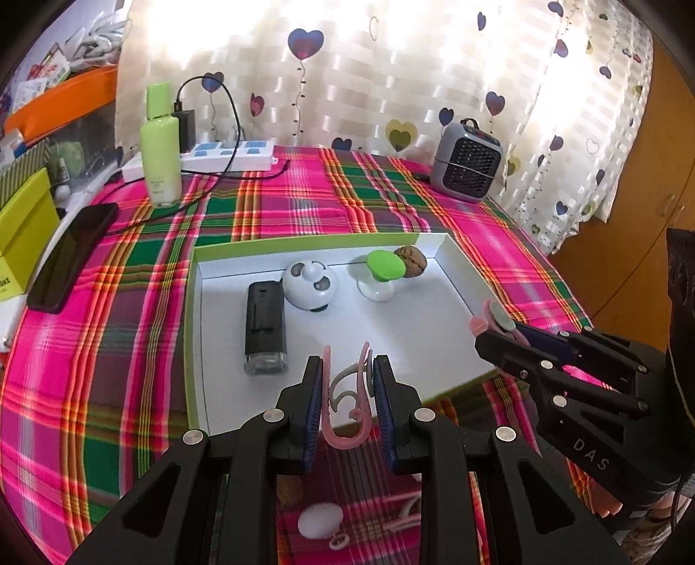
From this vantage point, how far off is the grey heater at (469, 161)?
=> 366 mm
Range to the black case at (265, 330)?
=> 161 mm
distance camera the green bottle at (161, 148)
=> 205 mm
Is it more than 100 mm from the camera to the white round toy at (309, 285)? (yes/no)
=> yes
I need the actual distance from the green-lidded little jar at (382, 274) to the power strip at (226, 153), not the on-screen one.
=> 303 mm
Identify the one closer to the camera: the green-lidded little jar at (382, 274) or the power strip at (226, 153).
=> the green-lidded little jar
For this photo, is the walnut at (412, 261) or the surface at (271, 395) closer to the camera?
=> the surface at (271, 395)
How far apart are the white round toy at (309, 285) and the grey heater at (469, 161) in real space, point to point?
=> 354 mm
